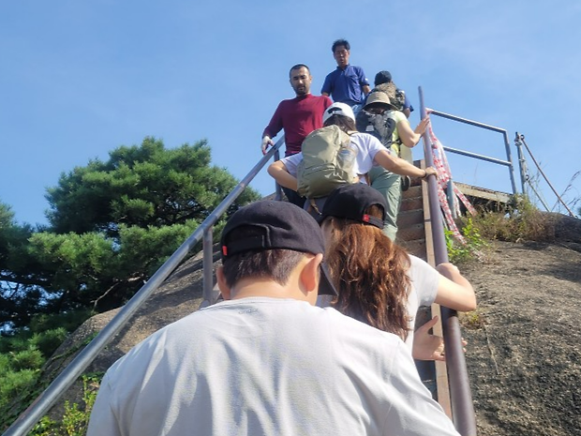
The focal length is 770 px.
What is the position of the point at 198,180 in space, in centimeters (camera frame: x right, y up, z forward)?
(-165, 67, 1371)

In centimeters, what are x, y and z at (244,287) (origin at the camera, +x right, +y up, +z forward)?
(-10, -15, 166)

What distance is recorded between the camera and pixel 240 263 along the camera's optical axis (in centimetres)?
170

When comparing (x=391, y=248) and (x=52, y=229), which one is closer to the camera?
(x=391, y=248)

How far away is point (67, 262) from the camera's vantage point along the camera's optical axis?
11.3 metres

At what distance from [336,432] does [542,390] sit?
4.32 meters

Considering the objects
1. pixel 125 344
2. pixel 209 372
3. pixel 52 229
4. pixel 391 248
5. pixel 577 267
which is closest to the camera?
pixel 209 372

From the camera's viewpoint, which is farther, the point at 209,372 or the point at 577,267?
the point at 577,267

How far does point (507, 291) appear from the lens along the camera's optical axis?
703 centimetres

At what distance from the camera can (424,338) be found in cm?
301

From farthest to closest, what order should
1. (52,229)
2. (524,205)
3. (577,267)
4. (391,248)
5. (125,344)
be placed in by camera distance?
(52,229), (524,205), (577,267), (125,344), (391,248)

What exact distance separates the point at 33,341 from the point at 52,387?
23.8ft

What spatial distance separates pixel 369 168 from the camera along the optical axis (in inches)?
206

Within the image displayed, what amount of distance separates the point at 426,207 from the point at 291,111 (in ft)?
5.18

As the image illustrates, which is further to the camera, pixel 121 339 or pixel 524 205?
pixel 524 205

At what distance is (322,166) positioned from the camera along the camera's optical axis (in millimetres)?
4963

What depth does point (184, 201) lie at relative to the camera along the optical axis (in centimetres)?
1362

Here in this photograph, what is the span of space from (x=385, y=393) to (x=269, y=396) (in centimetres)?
22

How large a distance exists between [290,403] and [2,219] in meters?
12.2

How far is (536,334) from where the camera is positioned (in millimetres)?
6002

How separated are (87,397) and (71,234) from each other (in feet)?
22.7

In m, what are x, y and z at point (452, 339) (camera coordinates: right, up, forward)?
(0.65, -0.49, 3.08)

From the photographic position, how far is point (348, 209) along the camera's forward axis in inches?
117
